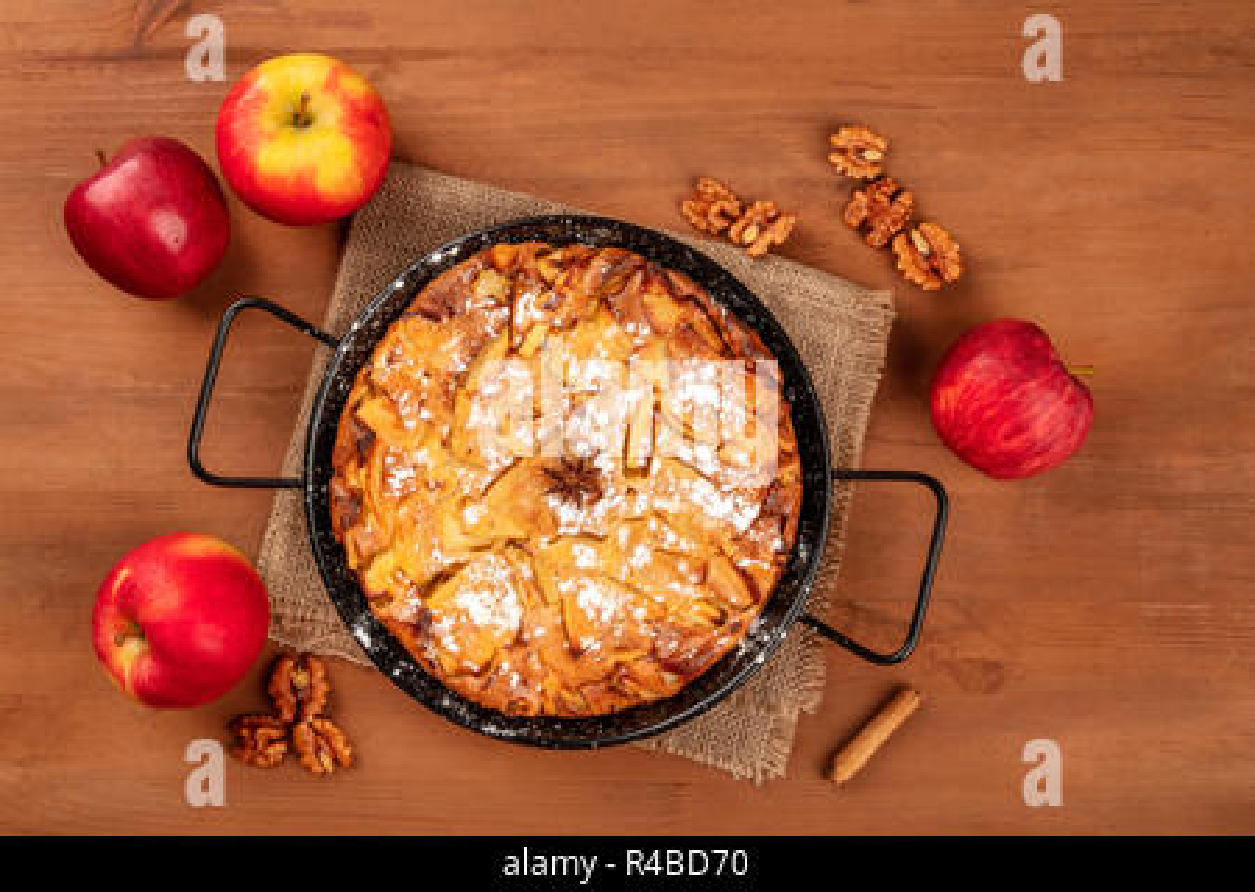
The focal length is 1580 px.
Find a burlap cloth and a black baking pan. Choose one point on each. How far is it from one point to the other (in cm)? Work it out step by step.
Burlap cloth: pixel (807, 319), depth ≈ 75.2 cm
Black baking pan: pixel (723, 667), depth ≈ 69.9 cm
Difference across the image ≈ 16.4 cm
Depth difference = 75.2 - 69.9 = 5.3 cm
Straight-line distance = √(difference across the image² + depth difference²) = √(16.4² + 5.3²) = 17.2 cm
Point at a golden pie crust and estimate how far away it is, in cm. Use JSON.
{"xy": [564, 483], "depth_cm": 67.6}
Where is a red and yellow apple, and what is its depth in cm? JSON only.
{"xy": [305, 137], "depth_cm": 70.1}
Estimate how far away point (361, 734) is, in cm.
75.2
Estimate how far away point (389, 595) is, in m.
0.69
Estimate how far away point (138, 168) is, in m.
0.71
